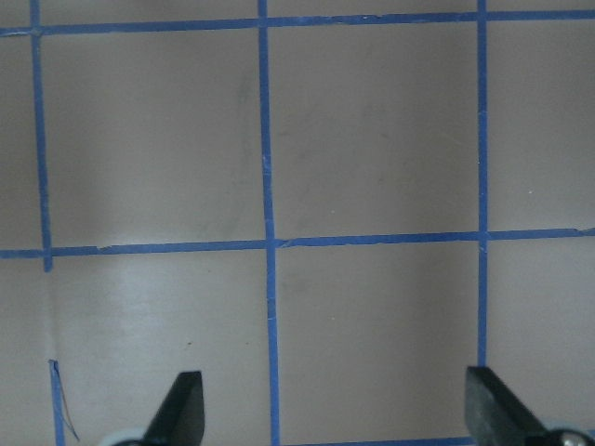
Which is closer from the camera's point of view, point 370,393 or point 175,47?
point 175,47

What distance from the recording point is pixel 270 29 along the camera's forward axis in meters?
0.464

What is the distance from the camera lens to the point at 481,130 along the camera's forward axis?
47.7 cm

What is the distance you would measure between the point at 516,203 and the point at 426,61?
18.7cm

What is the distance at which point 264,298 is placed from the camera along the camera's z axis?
48.7 centimetres

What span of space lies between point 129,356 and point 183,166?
223mm

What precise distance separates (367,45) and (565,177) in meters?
0.267

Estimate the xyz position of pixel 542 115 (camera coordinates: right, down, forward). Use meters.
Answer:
(0.269, -0.119, 0.478)

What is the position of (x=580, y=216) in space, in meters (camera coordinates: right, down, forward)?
(0.318, -0.007, 0.488)

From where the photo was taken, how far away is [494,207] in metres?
0.485

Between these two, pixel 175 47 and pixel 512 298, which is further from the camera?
pixel 512 298

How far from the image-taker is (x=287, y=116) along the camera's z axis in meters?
0.472

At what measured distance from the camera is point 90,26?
1.508ft

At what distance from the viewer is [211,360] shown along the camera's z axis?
0.491 meters

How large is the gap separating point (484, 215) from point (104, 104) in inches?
17.13

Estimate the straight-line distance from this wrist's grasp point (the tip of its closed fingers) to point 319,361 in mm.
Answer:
349

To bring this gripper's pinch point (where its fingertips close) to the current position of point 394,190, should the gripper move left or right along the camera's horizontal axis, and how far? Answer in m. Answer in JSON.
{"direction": "right", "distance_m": 0.094}

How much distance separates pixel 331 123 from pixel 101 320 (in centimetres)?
33.7

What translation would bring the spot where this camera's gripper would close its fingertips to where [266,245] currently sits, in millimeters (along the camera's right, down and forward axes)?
(-49, -32, 322)

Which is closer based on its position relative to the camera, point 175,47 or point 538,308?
point 175,47

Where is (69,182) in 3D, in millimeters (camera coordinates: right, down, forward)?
(-251, -44, 472)

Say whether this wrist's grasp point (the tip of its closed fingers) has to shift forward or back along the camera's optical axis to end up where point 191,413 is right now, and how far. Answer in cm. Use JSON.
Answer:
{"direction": "back", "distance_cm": 3.1}

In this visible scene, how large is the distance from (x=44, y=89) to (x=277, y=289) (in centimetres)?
33.3

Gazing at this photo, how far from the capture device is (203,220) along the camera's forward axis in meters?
0.479

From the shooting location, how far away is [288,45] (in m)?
0.466
